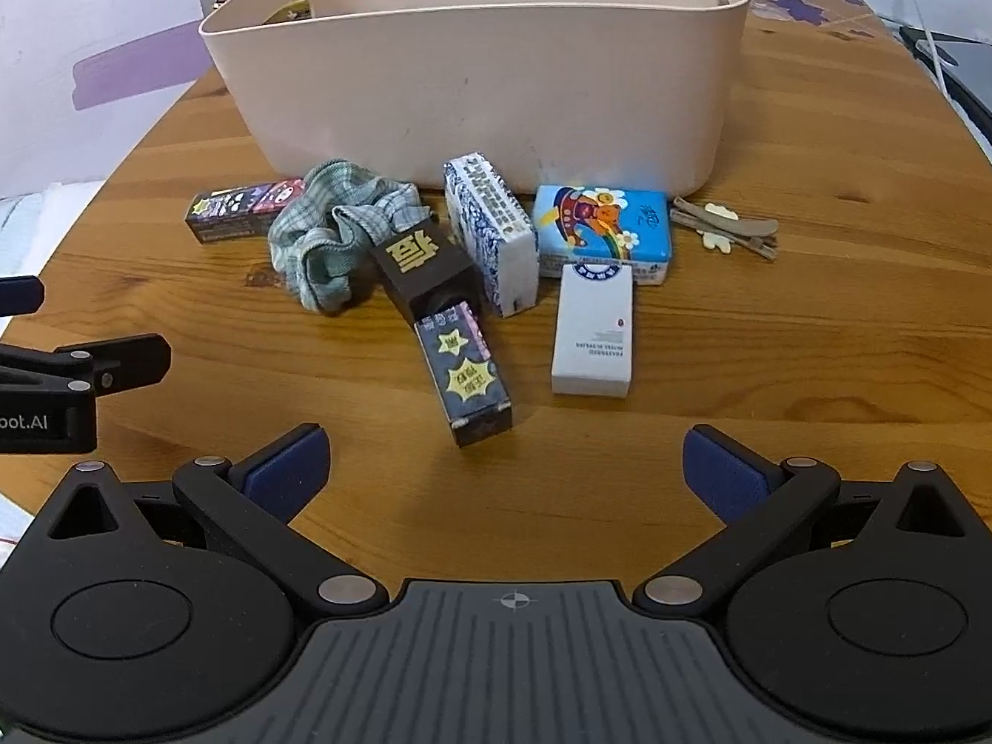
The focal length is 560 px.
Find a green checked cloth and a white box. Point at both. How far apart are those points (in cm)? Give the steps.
Green checked cloth: pixel (346, 211), depth ≈ 24.7 cm
White box: pixel (593, 334), depth ≈ 22.6 cm
Gap across the image ≈ 12.3 cm
Depth gap = 24.7 − 22.6 = 2.1 cm
Distance = √(gap across the image² + depth gap²) = √(12.3² + 2.1²) = 12.5 cm
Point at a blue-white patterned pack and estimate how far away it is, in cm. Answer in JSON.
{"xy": [490, 224], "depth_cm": 22.7}
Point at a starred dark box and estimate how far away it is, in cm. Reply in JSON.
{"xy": [478, 408], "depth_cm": 20.0}
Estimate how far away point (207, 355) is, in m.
0.258
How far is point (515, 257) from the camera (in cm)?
22.8
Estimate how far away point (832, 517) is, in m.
0.077
